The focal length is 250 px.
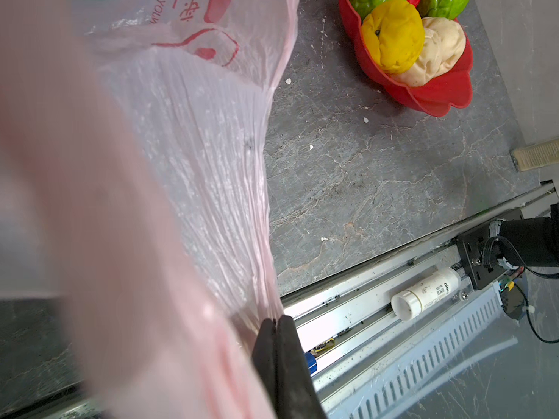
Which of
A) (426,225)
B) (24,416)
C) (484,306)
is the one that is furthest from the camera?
(484,306)

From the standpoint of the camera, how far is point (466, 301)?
0.343 m

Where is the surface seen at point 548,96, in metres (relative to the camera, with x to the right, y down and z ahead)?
(0.569, -0.224, 0.526)

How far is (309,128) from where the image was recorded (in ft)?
0.894

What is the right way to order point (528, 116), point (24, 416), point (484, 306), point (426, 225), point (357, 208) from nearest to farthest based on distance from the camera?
point (24, 416), point (357, 208), point (426, 225), point (484, 306), point (528, 116)

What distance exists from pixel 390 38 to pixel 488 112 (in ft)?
1.197

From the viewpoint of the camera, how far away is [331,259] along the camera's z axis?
26.0cm

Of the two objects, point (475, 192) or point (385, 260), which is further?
point (475, 192)

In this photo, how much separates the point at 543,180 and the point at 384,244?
51.2 cm

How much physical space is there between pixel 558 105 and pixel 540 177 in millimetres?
142

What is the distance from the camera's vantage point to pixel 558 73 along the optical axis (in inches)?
20.07

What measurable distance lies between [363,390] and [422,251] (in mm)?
168

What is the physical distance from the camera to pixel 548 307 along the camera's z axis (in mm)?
439

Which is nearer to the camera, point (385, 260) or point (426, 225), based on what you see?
point (385, 260)

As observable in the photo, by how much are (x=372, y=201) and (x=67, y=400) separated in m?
0.297

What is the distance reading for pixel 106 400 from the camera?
0.157m

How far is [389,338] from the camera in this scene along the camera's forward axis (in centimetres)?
27.6

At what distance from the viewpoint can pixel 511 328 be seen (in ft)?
1.250

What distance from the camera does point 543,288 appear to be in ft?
1.457

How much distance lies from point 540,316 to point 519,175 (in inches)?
9.29

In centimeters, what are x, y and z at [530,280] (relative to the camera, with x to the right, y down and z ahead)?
(41.2, 10.7, 43.0)

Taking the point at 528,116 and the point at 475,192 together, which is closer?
the point at 475,192

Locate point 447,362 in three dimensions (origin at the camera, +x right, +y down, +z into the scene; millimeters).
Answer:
(195, 164, 309)
